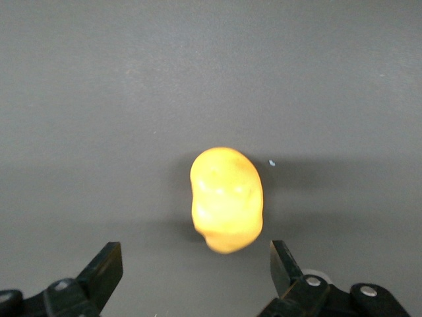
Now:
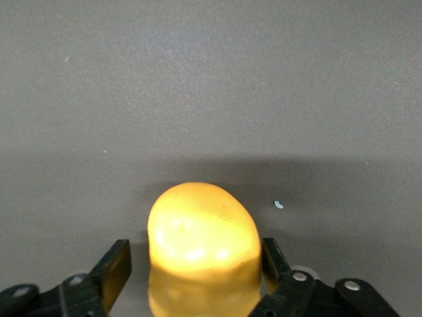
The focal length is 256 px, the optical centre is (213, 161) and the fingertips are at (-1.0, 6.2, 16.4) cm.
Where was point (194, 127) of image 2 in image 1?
[214, 113]
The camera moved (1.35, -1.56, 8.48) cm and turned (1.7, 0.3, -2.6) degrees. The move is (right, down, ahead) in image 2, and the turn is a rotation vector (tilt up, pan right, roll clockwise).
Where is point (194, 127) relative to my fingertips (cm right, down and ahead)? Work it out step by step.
Match in image 1: (214, 113)
Lens distortion: small
With the camera's turn undone = (214, 113) rotated by (-1.7, -0.3, 2.6) degrees = (215, 121)
Shift in x = 215 - 194 = 21 px
Pixels from centre = 215 - 213 = 2 px
Depth = (focal length * move right - pixels from centre * move ahead) / shift = (256 * 1.35 - 2 * 8.48) / 21 = (345.6 - 16.96) / 21 = 328.64 / 21 = 15.6 cm
Right of the camera = (x - centre x) * depth / focal length = (194 - 213) * 15.6 / 256 = -1.2 cm
Down from the camera = (y - centre y) * depth / focal length = (127 - 161) * 15.6 / 256 = -2.1 cm
Offset = (right, down, depth) - fingertips = (-1.2, -2.1, 15.6) - (-1.0, 6.2, 16.4) = (-0.2, -8.3, -0.8) cm
Between the fingers? no
